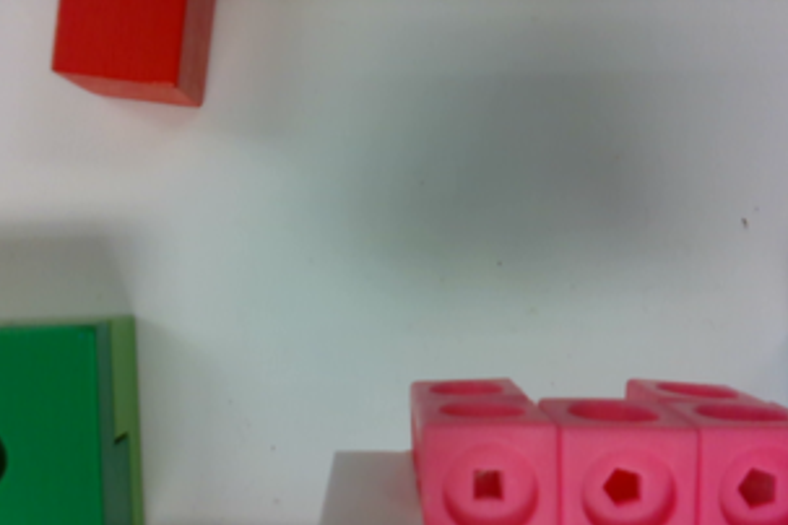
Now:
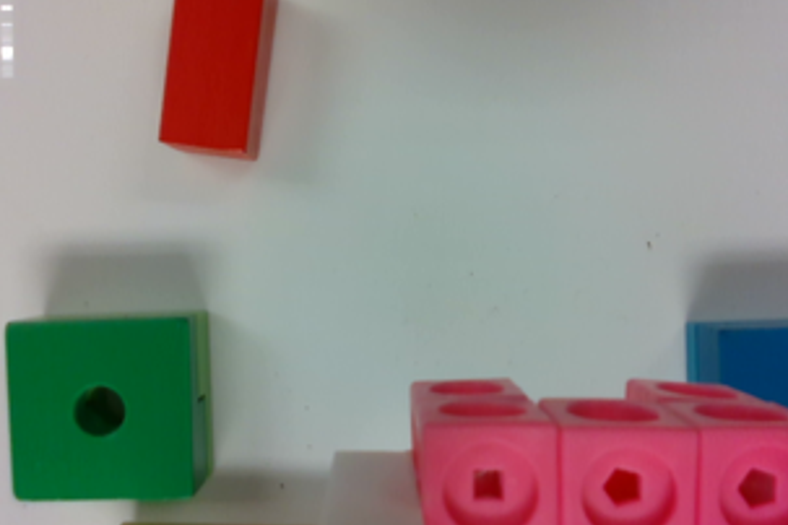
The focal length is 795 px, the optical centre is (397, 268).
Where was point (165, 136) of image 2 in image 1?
[60, 64]
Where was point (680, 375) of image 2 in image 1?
[784, 401]
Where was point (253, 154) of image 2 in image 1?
[195, 95]
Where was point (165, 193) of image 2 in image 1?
[73, 152]
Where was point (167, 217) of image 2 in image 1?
[77, 184]
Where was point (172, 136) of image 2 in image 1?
[72, 64]
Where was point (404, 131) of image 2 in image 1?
[405, 65]
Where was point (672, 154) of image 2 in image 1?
[775, 97]
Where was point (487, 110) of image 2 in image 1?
[520, 36]
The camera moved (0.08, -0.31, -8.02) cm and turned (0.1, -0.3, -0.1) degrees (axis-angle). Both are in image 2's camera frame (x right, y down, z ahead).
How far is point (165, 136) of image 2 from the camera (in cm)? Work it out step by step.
Same point in image 1: (60, 64)
Lens distortion: small
Corrected for the turn = (60, 64) rotated by (-0.1, 0.3, 0.1) degrees = (65, 65)
Parallax in x = 65 - 165 = -100 px
Pixels from centre = 65 - 397 = -332 px
Depth = (focal length · move right - pixels from centre · move ahead) / parallax = (795 · 0.08 - (-332) · (-8.02)) / (-100) = (63.6 - 2662.64) / (-100) = -2599.04 / (-100) = 26.0 cm
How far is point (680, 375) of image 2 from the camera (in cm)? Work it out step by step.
Same point in image 1: (784, 401)
Lens distortion: small
Corrected for the turn = (784, 401) rotated by (-0.1, 0.3, 0.1) degrees = (789, 403)
Parallax in x = 789 - 680 = 109 px
Pixels from centre = 789 - 397 = 392 px
Depth = (focal length · move right - pixels from centre · move ahead) / parallax = (795 · 0.08 - 392 · (-8.02)) / 109 = (63.6 - (-3143.84)) / 109 = 3207.44 / 109 = 29.4 cm
